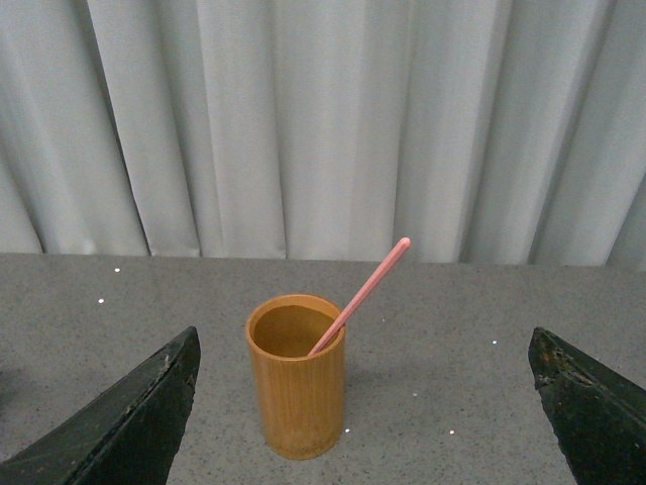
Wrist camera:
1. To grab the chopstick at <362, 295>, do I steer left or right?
right
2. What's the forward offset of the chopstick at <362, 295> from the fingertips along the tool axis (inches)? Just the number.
6.6
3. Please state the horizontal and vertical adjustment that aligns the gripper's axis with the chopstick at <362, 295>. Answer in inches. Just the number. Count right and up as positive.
[0.8, -4.4]
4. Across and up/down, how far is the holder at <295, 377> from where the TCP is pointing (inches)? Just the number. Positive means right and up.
[-1.2, -6.5]
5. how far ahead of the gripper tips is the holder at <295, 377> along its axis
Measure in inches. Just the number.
5.3
